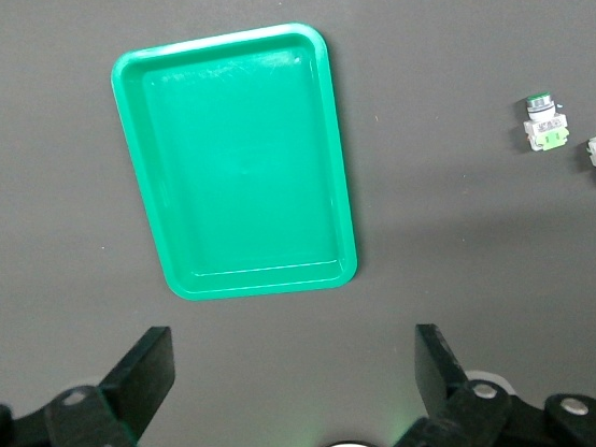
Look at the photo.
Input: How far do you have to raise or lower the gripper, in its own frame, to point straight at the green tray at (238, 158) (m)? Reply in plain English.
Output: Seen from the wrist camera, the green tray at (238, 158) sits off the gripper axis vertically, at 0.077 m up.
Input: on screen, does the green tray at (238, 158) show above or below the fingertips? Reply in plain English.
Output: In the image, the green tray at (238, 158) is above the fingertips.
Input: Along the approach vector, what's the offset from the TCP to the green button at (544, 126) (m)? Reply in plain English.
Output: The gripper's remaining advance to be level with the green button at (544, 126) is 0.325 m.
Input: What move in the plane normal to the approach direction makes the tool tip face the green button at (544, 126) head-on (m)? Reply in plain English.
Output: The gripper is lined up with the green button at (544, 126) once it moves 0.267 m right and 0.115 m up.
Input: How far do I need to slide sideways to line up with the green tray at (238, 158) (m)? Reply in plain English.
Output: The lateral shift required before the jaws line up with the green tray at (238, 158) is 0.099 m left.
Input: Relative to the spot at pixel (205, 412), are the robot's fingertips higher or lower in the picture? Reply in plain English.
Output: The robot's fingertips are higher in the picture.
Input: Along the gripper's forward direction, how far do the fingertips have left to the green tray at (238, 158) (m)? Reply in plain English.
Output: Along the gripper's pointing direction, the green tray at (238, 158) lies ahead of the fingertips by 0.387 m.
